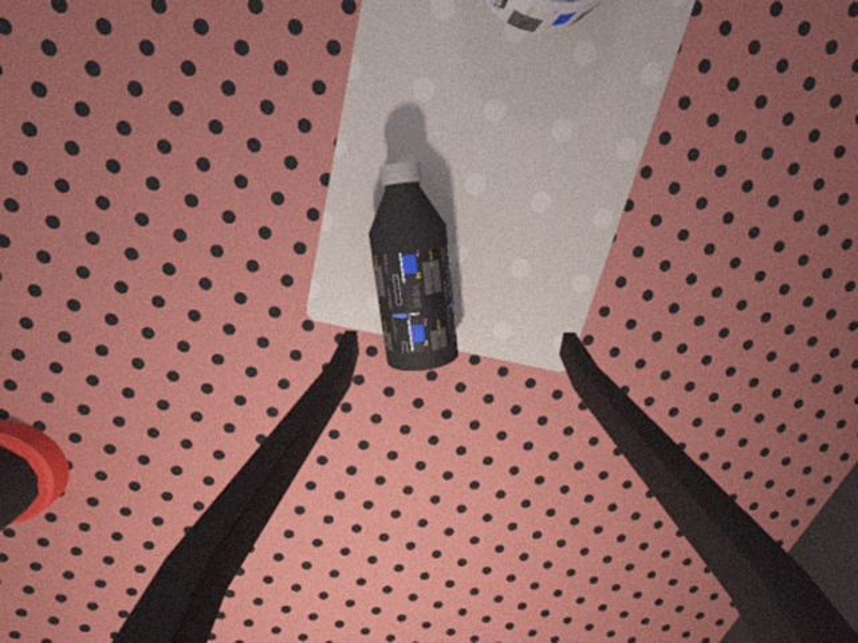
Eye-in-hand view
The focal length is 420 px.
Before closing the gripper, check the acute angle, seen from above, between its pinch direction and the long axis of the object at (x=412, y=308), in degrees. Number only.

83

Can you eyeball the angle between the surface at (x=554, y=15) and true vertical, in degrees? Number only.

1

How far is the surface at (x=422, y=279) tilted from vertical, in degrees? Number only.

78

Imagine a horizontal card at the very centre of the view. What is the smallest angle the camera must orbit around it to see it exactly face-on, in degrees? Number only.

16

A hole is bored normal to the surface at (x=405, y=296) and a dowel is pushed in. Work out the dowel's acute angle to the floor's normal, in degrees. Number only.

16

